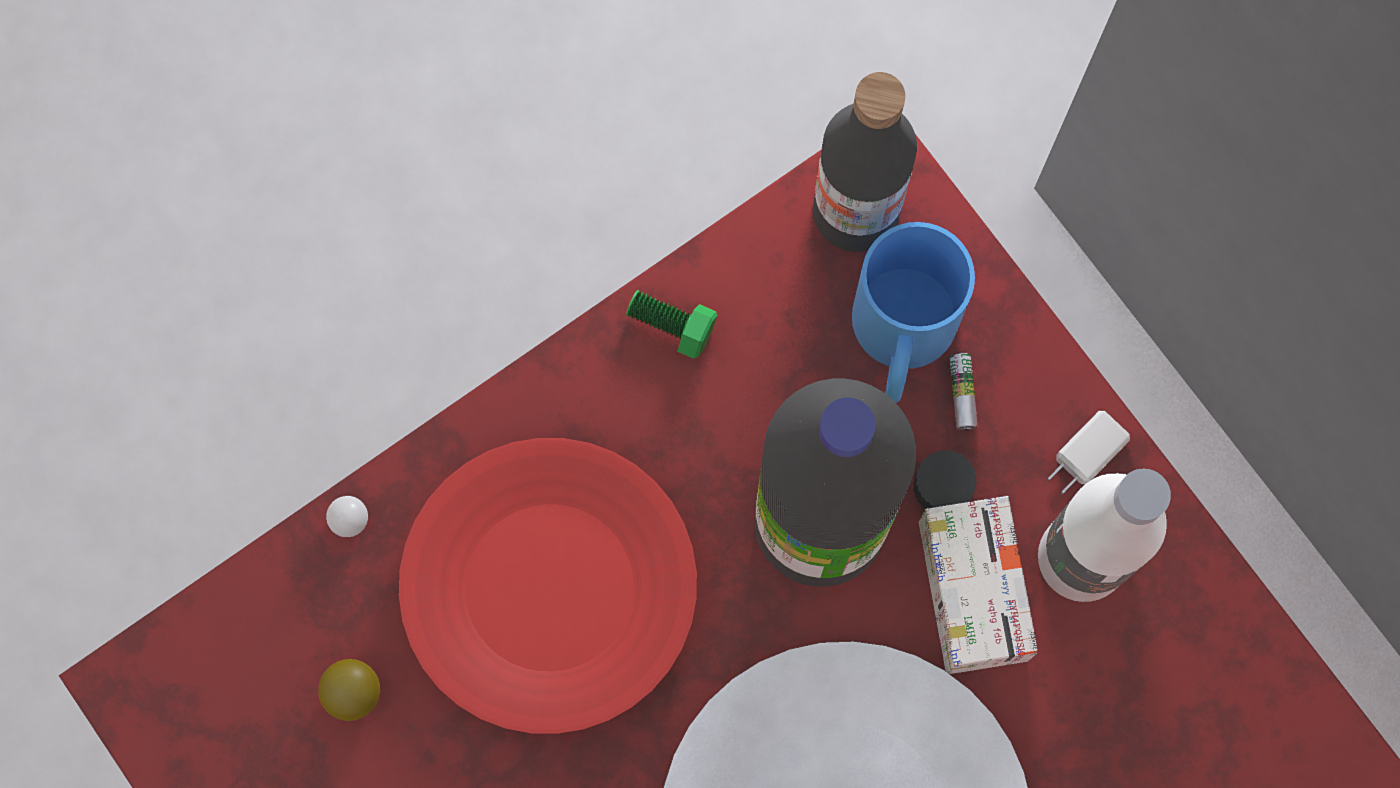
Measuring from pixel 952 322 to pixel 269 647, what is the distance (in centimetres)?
49.7

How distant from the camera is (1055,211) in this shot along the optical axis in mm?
2382

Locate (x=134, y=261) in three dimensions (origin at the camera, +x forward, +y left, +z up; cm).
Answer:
(238.1, 55.1, 12.9)

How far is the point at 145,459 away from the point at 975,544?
1.04 m

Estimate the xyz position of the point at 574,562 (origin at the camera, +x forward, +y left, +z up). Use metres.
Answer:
(1.622, 0.083, -0.112)

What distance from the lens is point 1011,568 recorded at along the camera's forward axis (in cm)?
157.2

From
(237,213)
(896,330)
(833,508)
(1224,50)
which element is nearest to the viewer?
(833,508)

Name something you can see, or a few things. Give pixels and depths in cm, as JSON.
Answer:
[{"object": "cap", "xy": [944, 480], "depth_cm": 161.4}, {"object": "ball", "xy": [347, 516], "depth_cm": 160.6}]

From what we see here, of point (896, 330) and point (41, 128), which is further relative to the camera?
point (41, 128)

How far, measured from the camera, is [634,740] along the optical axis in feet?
5.25

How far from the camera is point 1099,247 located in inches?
91.80

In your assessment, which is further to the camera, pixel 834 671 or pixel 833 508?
pixel 834 671

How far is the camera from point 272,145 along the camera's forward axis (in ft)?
7.90

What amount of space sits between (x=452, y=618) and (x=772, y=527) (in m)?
0.24

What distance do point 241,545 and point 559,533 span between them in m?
0.77

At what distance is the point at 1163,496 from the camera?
140.1 cm

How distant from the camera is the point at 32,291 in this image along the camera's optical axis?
7.789 ft

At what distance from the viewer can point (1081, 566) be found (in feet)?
4.96
